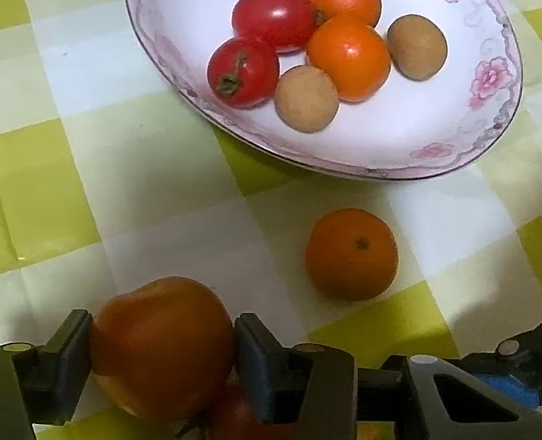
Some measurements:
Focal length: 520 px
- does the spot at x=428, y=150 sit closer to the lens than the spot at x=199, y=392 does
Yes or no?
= no
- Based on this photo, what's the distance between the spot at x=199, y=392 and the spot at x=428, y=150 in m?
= 0.131
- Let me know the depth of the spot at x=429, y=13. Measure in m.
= 0.249
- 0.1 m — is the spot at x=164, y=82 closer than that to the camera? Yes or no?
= no
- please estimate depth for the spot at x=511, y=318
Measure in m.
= 0.205
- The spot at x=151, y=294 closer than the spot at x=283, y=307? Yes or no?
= yes
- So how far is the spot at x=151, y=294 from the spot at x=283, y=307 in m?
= 0.063
